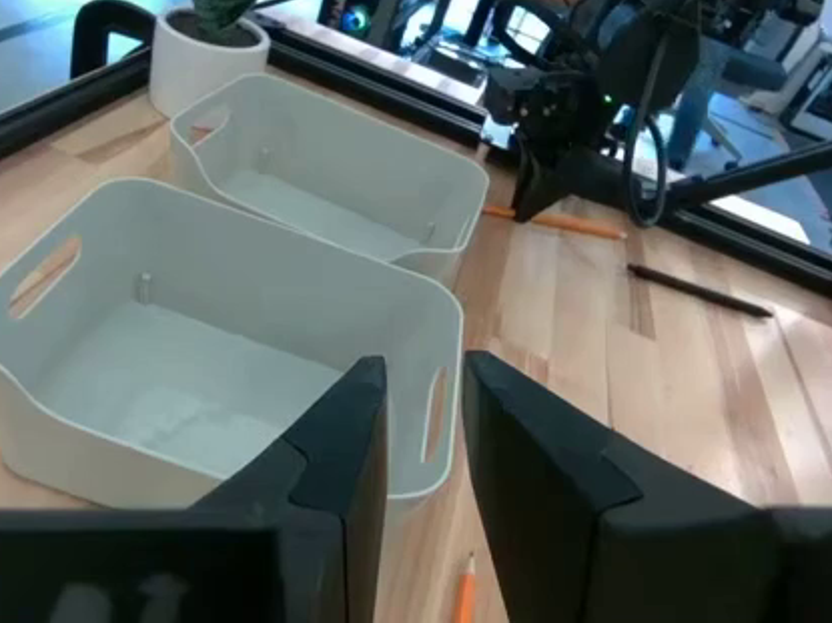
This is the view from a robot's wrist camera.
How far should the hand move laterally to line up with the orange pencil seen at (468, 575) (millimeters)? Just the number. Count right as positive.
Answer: 40
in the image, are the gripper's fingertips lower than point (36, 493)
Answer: no
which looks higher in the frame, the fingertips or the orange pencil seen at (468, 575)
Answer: the fingertips
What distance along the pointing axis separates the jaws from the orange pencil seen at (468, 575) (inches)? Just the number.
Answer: 5.6
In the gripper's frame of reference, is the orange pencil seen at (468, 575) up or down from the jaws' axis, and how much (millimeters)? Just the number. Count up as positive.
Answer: -186
